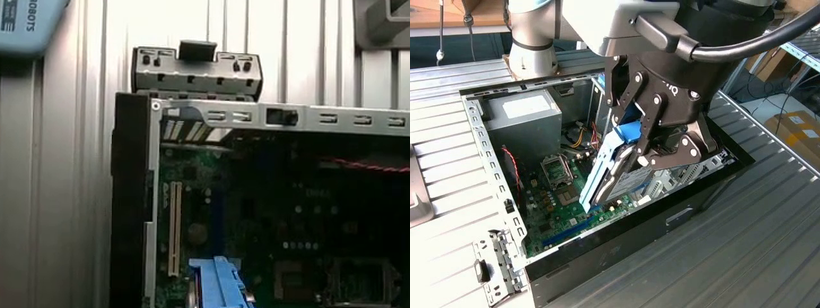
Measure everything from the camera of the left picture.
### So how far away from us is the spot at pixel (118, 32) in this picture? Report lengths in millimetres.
The estimated depth of the spot at pixel (118, 32) from the camera is 449 millimeters.

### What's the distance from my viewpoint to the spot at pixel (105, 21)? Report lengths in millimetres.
In camera coordinates, the spot at pixel (105, 21) has a depth of 448 millimeters.

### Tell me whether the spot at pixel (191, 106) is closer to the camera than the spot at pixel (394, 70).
Yes.

